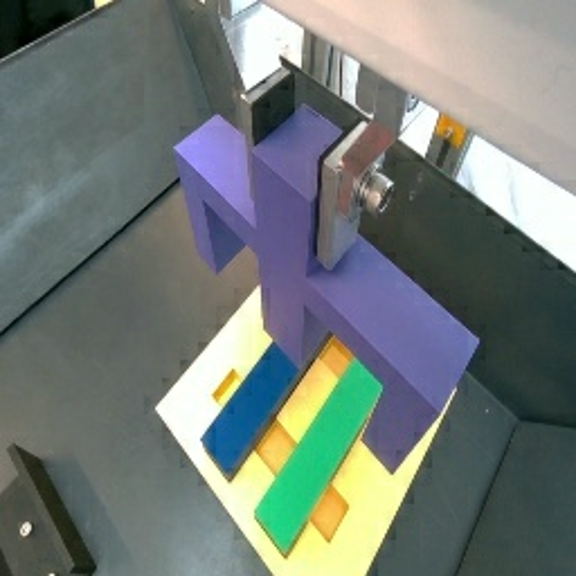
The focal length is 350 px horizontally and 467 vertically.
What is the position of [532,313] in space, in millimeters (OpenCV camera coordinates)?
(255, 20, 354)

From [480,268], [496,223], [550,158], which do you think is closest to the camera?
[550,158]

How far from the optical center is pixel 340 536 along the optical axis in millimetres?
321

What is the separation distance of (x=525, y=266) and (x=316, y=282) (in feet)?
0.954

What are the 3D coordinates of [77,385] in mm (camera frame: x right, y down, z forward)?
(-252, 91, 431)

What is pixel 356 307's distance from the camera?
14.5 cm

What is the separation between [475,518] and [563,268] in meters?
0.215

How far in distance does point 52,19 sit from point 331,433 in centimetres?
80.6

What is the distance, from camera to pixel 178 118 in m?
0.568

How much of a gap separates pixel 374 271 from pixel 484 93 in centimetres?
9.3

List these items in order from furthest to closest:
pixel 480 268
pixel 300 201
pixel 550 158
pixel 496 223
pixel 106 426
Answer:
pixel 106 426, pixel 480 268, pixel 496 223, pixel 300 201, pixel 550 158

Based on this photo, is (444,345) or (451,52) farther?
(444,345)

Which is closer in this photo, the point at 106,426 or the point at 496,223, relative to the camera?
the point at 496,223

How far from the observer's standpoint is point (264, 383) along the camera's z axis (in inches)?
13.86

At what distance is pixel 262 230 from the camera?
0.160 meters

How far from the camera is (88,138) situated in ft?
1.645

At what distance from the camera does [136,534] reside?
1.202 feet

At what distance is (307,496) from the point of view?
310 mm

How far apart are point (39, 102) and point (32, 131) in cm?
3.2

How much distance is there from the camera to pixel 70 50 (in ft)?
1.596

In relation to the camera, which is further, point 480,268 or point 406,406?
point 480,268

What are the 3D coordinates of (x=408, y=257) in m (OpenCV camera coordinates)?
(0.160, -0.028, 0.441)

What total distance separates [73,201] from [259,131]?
458mm
